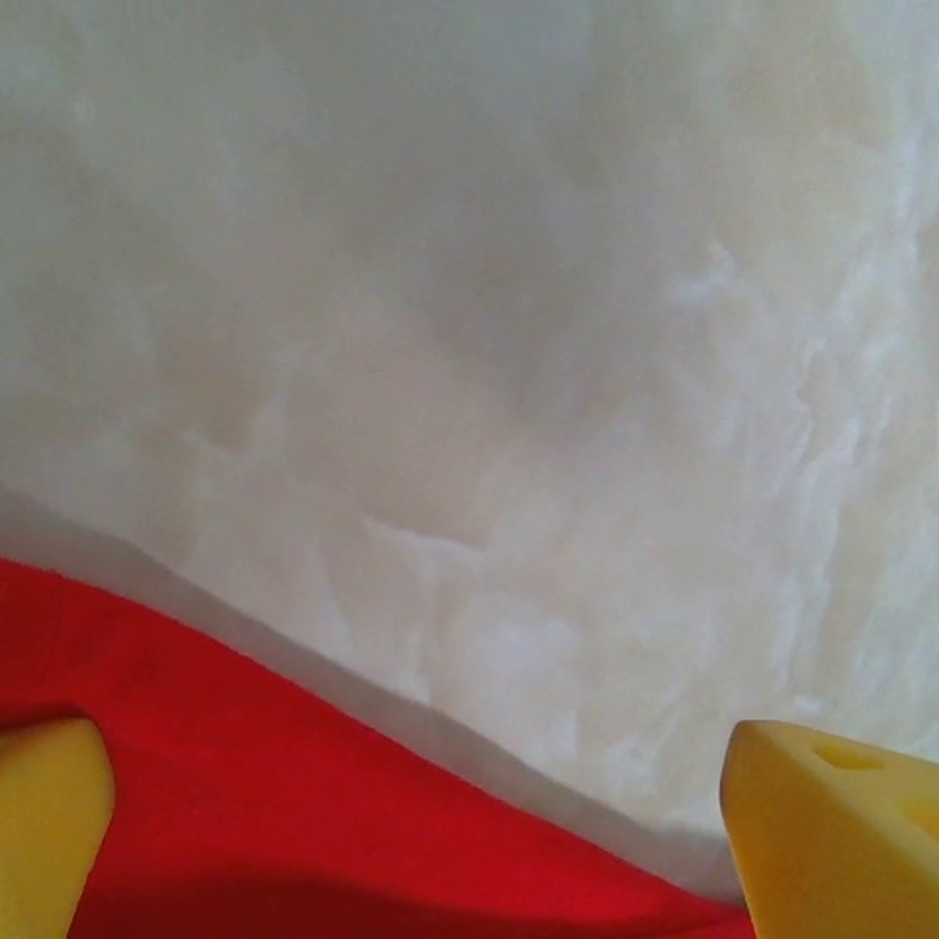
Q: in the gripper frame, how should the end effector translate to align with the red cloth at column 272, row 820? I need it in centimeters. 1.9 left and 2.0 down
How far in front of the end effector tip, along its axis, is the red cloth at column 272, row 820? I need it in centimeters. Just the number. 0.7
